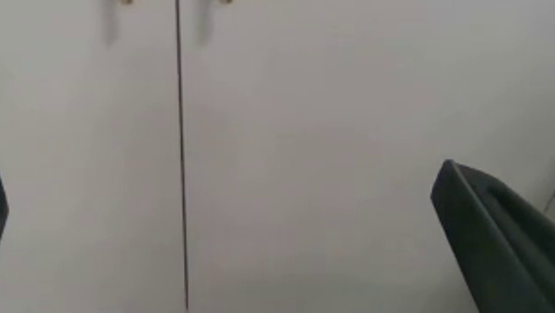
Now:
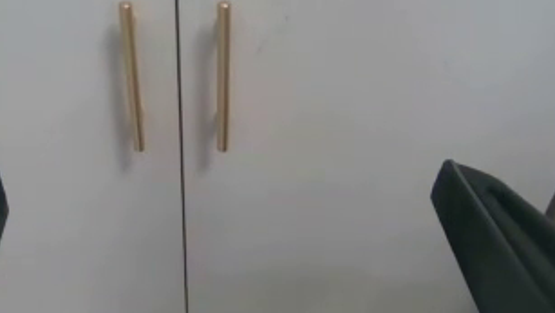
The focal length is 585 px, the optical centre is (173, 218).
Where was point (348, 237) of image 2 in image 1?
[370, 129]
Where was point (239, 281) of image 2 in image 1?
[244, 187]
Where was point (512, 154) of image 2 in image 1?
out of view
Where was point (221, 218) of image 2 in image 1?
[224, 102]
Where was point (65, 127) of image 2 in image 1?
out of view
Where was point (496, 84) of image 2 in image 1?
out of view
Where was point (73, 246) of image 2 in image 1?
[53, 141]
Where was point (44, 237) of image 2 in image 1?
[19, 130]
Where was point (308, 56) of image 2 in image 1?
out of view
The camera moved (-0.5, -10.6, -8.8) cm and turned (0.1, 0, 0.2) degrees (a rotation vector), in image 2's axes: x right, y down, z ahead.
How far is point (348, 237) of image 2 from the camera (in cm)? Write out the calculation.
In image 1: (370, 129)
Lens distortion: small
Without the rotation = (370, 129) rotated by (-0.1, 0, -0.2) degrees = (370, 129)
Parallax in y = 129 - 237 = -108 px
Pixels from centre = 129 - 218 = -89 px
Depth = (focal length · move down - pixels from centre · move ahead) / parallax = (585 · (-10.6) - (-89) · (-8.8)) / (-108) = (-6201 - 783.2) / (-108) = -6984.2 / (-108) = 64.7 cm
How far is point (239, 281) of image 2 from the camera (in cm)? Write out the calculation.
In image 1: (244, 187)
Lens distortion: small
Without the rotation = (244, 187) rotated by (-0.1, 0, -0.2) degrees = (244, 188)
Parallax in y = 188 - 281 = -93 px
Pixels from centre = 188 - 218 = -30 px
Depth = (focal length · move down - pixels from centre · move ahead) / parallax = (585 · (-10.6) - (-30) · (-8.8)) / (-93) = (-6201 - 264) / (-93) = -6465 / (-93) = 69.5 cm
